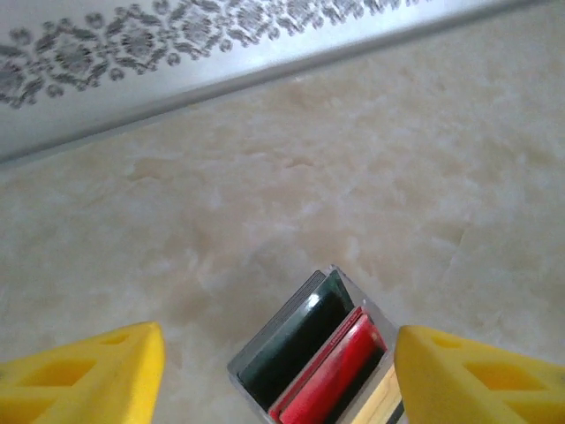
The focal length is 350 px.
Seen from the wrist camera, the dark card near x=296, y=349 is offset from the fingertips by 0.011 meters to the right.
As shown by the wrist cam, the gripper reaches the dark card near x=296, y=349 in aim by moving down.
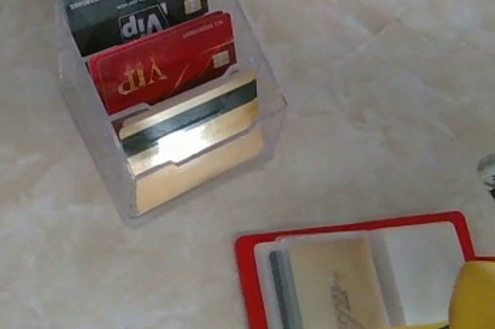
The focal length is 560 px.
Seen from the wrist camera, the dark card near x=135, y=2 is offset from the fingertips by 0.020 meters to the left.
